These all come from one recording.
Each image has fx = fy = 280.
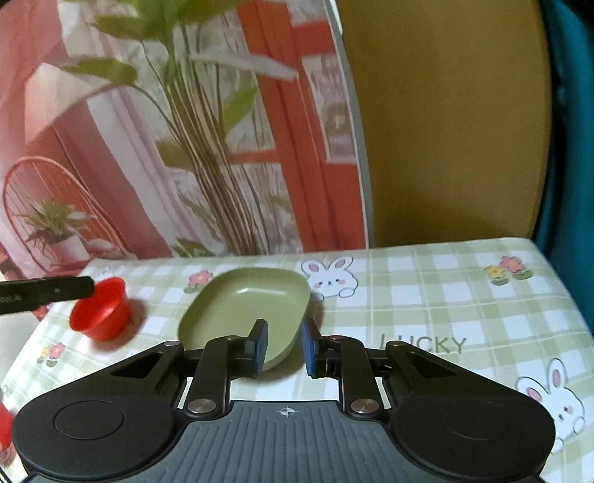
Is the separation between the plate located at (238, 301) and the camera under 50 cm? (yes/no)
Yes
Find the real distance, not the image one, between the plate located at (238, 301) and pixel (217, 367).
29.6 cm
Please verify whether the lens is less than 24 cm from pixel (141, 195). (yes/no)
No
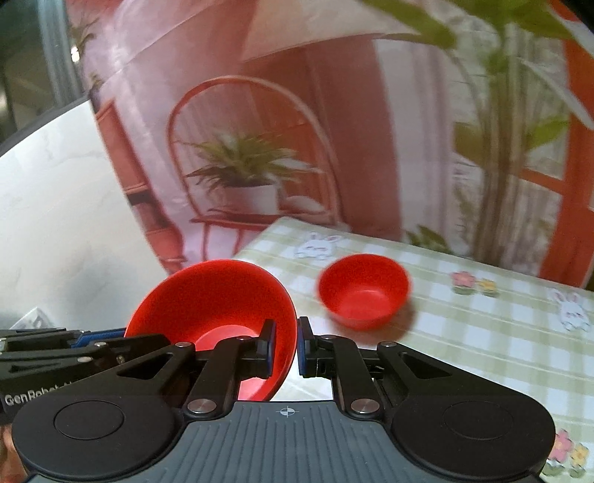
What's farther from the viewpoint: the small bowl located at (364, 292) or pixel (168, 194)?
Pixel (168, 194)
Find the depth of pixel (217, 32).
36.0 cm
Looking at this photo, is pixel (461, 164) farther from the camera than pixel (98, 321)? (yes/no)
No
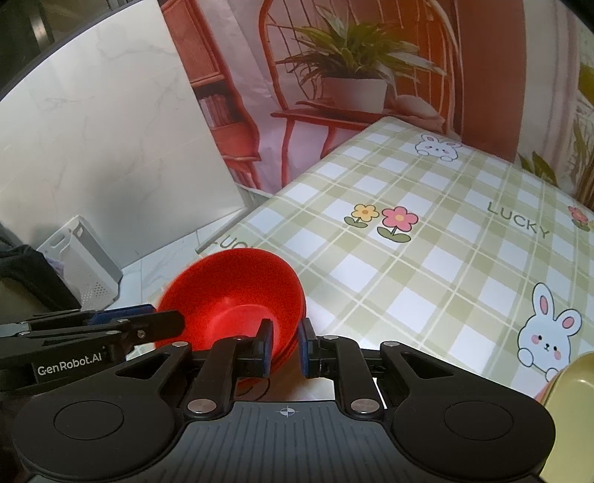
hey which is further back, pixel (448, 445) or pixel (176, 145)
Pixel (176, 145)
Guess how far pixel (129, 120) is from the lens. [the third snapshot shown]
80.5 cm
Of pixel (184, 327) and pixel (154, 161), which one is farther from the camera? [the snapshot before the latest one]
Pixel (154, 161)
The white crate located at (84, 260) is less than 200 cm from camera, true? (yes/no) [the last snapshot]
Yes
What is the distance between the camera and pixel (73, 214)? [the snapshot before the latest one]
85.6 cm
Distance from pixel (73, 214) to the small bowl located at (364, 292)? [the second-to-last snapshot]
108.6 cm
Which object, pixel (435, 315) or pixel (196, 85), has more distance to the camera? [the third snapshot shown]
Pixel (196, 85)
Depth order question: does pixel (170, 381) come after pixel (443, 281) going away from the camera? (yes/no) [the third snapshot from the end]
No
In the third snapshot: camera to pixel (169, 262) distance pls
114.0 cm
